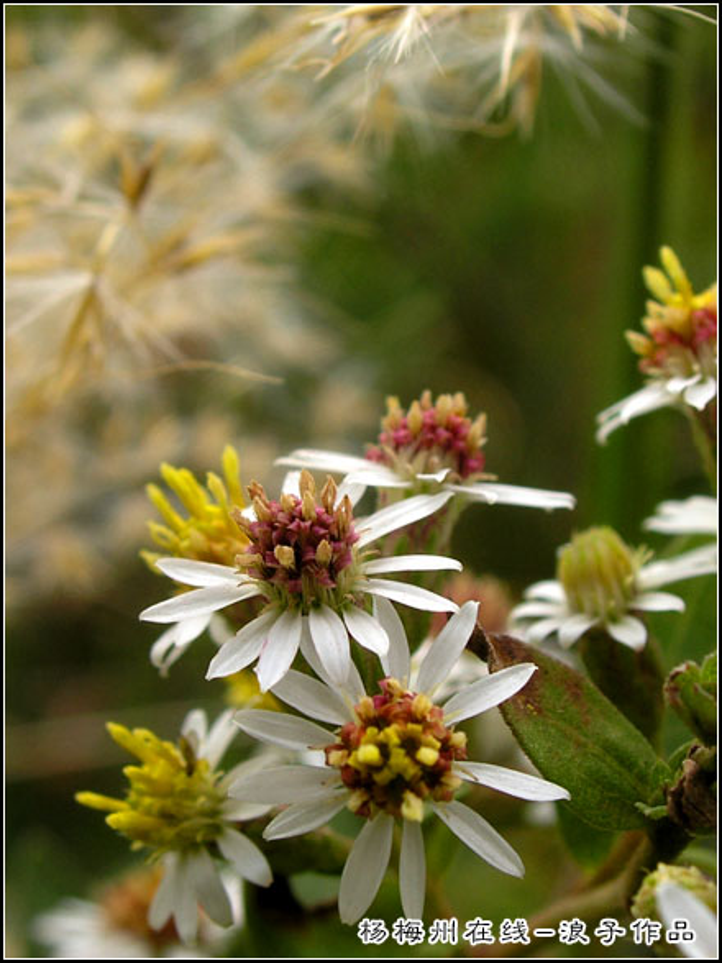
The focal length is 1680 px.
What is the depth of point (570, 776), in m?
0.08
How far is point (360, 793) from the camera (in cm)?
8.2
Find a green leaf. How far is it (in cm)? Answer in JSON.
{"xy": [580, 739], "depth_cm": 8.5}
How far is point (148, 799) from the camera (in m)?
0.09
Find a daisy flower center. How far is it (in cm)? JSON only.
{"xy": [163, 796], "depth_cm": 9.3}
